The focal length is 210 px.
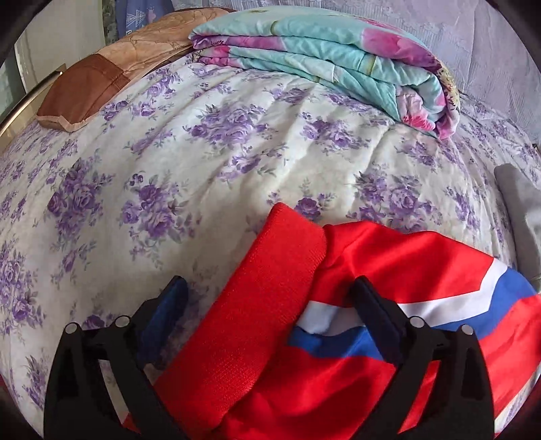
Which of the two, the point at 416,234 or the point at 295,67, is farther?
the point at 295,67

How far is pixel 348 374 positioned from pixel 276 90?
0.257m

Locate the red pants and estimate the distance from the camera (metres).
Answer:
[355, 338], 0.081 metres

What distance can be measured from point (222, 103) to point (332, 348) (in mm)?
220

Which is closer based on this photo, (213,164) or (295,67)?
(213,164)

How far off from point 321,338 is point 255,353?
1.25 inches

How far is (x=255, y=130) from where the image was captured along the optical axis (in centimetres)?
16.3

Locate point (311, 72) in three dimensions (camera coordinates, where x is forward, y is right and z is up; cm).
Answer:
(22.1, 5.6, 19.9)

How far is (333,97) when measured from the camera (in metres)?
0.206

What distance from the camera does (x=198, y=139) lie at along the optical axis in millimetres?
155

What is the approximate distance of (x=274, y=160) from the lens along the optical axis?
0.478 feet

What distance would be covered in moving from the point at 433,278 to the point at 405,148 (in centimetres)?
13.6

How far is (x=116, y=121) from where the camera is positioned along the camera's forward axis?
0.467ft

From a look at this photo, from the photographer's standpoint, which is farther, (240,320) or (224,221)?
(224,221)

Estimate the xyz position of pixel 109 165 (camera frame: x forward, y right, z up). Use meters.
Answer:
(0.139, -0.141, 0.050)

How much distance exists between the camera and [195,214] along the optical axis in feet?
0.399

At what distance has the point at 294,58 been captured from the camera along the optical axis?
217 millimetres

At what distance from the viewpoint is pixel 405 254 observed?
0.105m
